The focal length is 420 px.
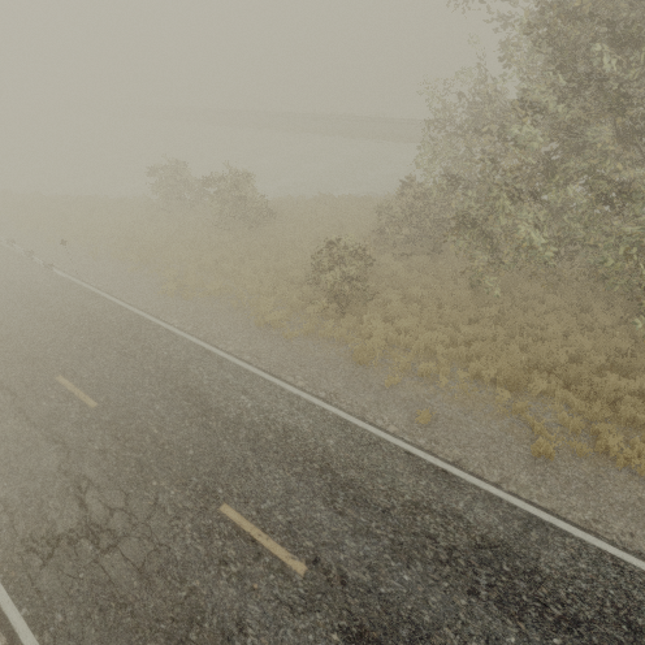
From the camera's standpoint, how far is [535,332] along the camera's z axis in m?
13.6

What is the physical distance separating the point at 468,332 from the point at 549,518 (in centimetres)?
595

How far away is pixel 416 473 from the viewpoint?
31.4 feet

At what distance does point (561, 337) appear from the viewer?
12.8m

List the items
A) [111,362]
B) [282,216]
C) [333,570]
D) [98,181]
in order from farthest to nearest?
[98,181]
[282,216]
[111,362]
[333,570]

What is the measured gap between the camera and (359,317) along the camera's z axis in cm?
1445

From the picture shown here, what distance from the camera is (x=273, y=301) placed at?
15.2 meters

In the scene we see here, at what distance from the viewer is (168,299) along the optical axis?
53.9 feet

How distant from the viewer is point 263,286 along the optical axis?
54.9 feet

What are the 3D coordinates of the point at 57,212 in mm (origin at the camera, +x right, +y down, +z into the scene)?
(-16850, -7034, 25364)

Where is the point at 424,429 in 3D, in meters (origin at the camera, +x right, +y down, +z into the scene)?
(2.55, 2.67, 10.77)

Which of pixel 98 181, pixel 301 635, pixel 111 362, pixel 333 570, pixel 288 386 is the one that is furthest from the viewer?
pixel 98 181

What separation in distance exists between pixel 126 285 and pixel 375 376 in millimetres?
11715

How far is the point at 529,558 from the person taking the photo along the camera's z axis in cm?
808

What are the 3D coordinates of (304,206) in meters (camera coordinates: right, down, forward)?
(-1.05, -6.78, 23.72)

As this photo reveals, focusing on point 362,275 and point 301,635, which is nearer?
point 301,635

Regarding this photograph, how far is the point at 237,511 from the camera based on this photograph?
893cm

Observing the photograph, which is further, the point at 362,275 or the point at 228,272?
the point at 228,272

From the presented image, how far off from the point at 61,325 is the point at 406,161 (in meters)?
25.5

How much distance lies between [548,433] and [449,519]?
11.3 ft

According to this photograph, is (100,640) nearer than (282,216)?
Yes

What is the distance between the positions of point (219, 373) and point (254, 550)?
5.41m
